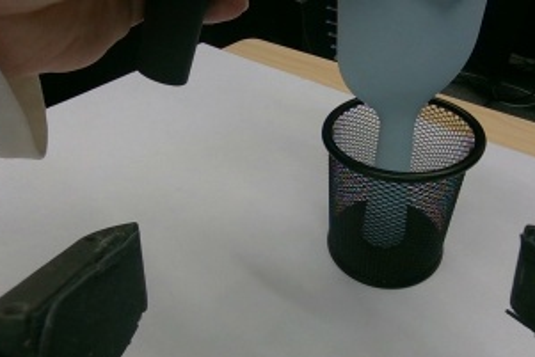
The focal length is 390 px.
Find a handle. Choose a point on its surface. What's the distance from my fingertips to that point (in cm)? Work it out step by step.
Where the fingertips would meet: at (322, 235), depth ≈ 11.2 cm
Handle: at (178, 36), depth ≈ 17.7 cm
Ahead = object depth − fingertip depth = 17.7 − 11.2 = 6.5 cm
Right of the fingertips ≈ -6.1 cm
Down from the fingertips ≈ -8.8 cm
Straight-line distance = √(ahead² + right² + down²) = √(6.5² + (-6.1)² + (-8.8)²) = 12.5 cm
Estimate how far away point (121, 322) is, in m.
0.076
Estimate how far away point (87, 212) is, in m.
0.330
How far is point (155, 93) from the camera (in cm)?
47.6
